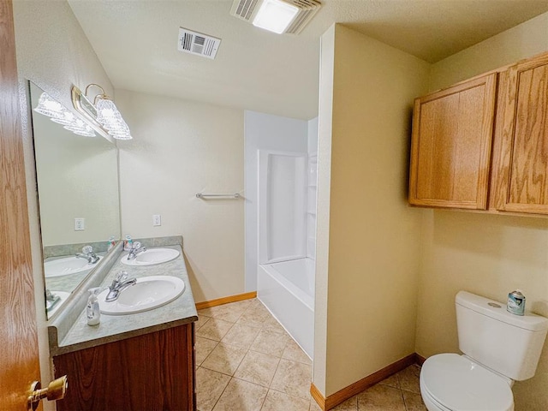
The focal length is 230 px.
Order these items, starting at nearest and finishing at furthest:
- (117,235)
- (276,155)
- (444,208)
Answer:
(444,208)
(117,235)
(276,155)

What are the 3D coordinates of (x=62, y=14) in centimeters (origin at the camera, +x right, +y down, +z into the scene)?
(-106, -96, 114)

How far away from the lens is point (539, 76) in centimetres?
109

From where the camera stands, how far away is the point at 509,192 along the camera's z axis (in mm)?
1194

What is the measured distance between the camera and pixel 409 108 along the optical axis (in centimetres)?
169

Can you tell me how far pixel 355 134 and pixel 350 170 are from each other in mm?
233

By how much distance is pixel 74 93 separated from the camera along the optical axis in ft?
4.16

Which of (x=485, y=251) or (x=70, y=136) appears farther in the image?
(x=485, y=251)

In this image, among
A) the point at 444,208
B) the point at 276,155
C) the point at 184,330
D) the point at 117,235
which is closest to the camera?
the point at 184,330

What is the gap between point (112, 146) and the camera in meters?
2.12

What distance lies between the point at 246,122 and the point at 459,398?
2912 millimetres

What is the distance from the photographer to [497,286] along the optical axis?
1470 millimetres

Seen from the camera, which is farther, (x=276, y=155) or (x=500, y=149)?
(x=276, y=155)

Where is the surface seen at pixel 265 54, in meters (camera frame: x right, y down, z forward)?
(-0.06, -1.09, 1.65)

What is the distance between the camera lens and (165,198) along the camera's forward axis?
2523 mm

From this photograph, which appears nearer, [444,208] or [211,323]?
[444,208]

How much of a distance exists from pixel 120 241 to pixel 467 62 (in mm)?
3224

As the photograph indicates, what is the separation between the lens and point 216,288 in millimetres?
2836

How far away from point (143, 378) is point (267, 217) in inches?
86.7

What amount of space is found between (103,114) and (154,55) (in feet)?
1.93

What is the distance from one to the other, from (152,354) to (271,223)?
219cm

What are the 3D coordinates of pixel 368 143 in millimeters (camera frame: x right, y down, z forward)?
(632, -414, 1528)

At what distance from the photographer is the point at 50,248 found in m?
1.00
